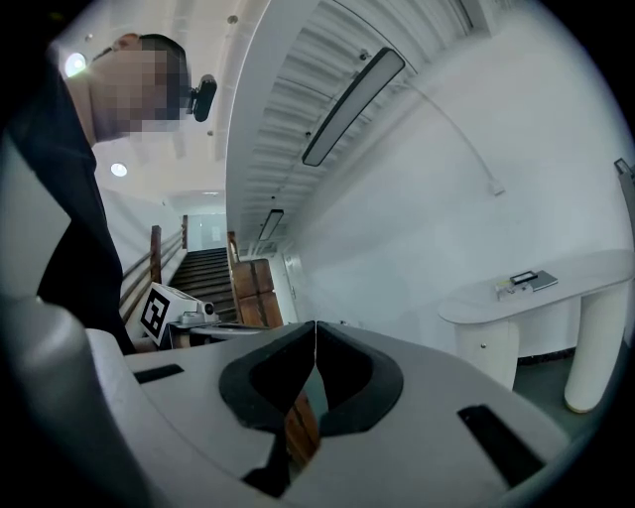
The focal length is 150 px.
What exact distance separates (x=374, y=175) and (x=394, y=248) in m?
0.796

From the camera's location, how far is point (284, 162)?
1.676 metres

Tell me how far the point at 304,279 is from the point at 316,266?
25.70 inches

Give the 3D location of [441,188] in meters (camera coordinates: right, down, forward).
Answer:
(0.959, -0.495, 0.931)

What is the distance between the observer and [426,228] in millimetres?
1098

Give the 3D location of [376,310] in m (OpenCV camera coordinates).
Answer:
(0.692, 0.701, 1.655)

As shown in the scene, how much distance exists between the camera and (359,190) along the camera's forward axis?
1643mm

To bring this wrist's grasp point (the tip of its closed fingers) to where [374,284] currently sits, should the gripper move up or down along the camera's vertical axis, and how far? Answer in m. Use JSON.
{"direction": "down", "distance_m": 0.328}

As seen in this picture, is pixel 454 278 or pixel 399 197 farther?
pixel 399 197

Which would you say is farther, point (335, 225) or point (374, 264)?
point (335, 225)

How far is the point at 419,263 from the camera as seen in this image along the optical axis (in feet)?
3.896

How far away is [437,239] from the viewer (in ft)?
3.377

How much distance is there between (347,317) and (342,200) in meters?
1.687

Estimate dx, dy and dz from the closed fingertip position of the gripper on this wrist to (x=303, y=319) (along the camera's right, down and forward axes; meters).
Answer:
(-0.379, 1.691, 3.491)

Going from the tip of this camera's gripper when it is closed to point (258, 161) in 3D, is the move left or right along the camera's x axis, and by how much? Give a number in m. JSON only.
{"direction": "left", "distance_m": 0.692}

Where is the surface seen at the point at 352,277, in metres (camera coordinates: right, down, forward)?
(0.453, 0.345, 1.936)

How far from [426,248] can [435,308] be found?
21.11 inches

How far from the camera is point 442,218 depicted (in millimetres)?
973

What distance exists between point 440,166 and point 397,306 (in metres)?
1.354

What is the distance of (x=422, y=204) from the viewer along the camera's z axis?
1.091m

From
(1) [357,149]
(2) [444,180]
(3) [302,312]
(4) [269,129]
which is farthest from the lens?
(3) [302,312]

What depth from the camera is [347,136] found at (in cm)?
151.0

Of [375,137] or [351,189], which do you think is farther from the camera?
[351,189]

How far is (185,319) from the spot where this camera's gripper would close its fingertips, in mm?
180

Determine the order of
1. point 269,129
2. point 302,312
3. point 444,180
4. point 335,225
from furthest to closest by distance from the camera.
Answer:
point 302,312, point 335,225, point 269,129, point 444,180

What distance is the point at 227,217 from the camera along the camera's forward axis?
213.0 centimetres

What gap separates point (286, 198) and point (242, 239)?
5.413 feet
